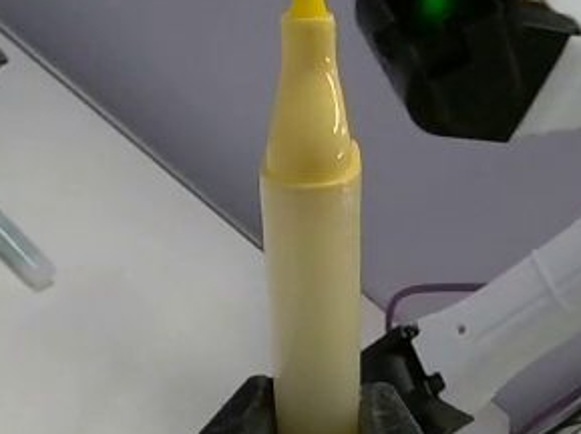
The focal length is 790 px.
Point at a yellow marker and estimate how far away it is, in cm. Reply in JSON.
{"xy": [312, 167], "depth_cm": 10.5}
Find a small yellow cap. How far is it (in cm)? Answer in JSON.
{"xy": [308, 1], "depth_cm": 9.8}
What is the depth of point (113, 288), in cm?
60.7
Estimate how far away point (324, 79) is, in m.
0.102
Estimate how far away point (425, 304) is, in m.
0.873
